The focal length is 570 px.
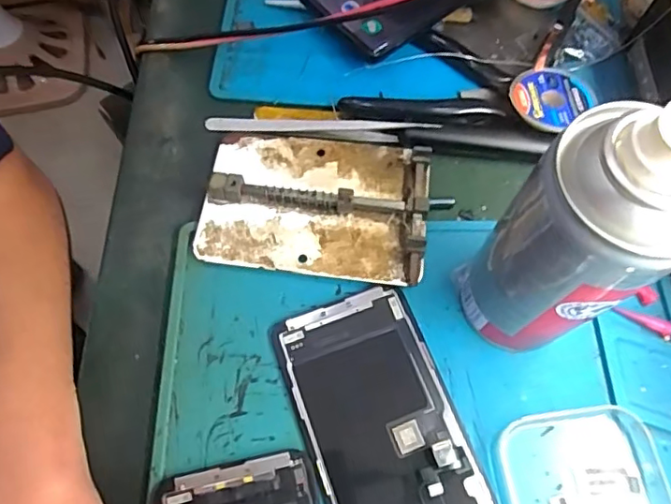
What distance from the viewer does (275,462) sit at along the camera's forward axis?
254mm

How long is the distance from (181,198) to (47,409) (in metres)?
0.120

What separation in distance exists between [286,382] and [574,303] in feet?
0.437

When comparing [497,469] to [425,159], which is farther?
[425,159]

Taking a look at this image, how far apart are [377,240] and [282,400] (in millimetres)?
91

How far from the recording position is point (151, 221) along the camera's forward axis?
298mm

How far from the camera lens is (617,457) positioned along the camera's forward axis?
0.256m

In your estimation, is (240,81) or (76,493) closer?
(76,493)

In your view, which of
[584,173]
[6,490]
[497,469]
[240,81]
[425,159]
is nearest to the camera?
[584,173]

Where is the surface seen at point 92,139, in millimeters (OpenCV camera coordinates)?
(-550, -257, 1244)

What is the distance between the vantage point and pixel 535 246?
191 mm

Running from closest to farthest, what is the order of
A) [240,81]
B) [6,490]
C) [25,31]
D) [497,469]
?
[6,490] < [497,469] < [240,81] < [25,31]

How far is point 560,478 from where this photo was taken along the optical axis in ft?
0.834

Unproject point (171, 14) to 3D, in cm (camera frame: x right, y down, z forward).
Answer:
(-10.5, -15.2, 34.7)

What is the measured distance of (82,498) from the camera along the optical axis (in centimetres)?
22.9

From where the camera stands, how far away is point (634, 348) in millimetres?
275

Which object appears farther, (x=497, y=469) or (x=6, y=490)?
(x=497, y=469)

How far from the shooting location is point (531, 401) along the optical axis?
26.9cm

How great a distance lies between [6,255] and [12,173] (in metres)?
0.050

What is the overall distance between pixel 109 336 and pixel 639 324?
25.5 cm

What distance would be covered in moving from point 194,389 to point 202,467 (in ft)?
0.111

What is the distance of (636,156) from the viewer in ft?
0.491

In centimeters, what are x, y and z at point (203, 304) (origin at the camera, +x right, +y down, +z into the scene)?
(-6.6, 2.5, 28.0)
